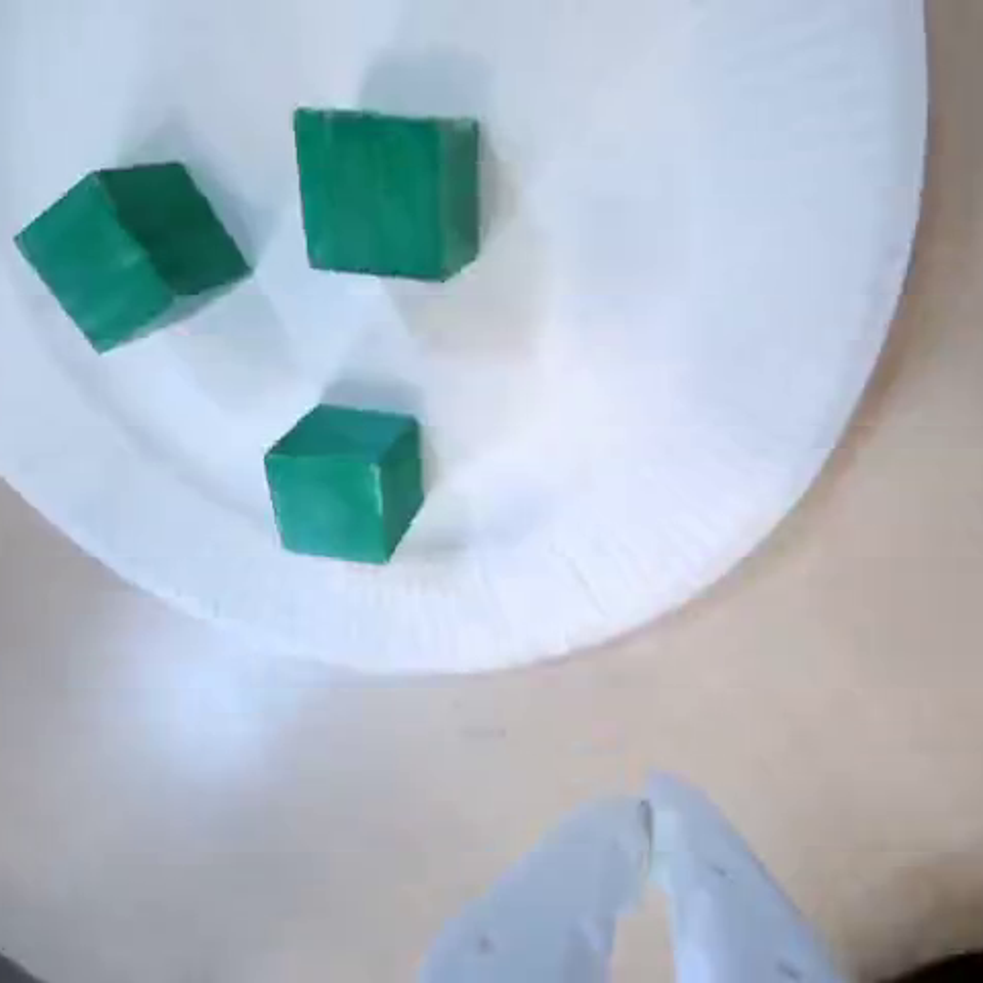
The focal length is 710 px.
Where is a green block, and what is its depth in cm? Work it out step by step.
Position in the image: (132, 250)
Endpoints: (56, 297), (205, 200)
Size in the image = sqrt((205 - 56)**2 + (297 - 200)**2) = 178 px
Physical size ~ 3.0 cm
Distance = focal length * physical size / size in the image = 710 * 3.0 / 178 = 12.0 cm
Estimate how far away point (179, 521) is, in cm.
15.8
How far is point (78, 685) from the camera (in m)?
0.199
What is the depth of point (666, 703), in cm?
16.3
